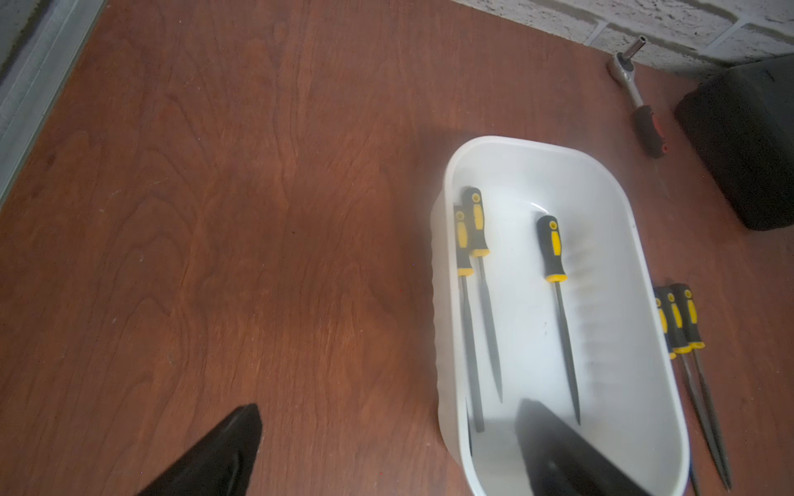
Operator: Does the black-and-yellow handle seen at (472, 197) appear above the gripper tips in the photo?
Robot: Yes.
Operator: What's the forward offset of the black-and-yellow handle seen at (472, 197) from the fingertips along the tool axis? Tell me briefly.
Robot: Looks like 7.9 inches.
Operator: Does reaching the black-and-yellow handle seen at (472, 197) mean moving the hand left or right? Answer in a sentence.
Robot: It's right for the black-and-yellow handle seen at (472, 197).
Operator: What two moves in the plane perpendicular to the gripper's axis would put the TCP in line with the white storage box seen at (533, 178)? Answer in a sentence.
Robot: It's 5.5 inches to the right and 0.9 inches up.
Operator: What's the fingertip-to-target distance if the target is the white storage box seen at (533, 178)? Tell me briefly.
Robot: Approximately 10.2 inches.
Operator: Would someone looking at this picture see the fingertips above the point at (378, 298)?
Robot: No.
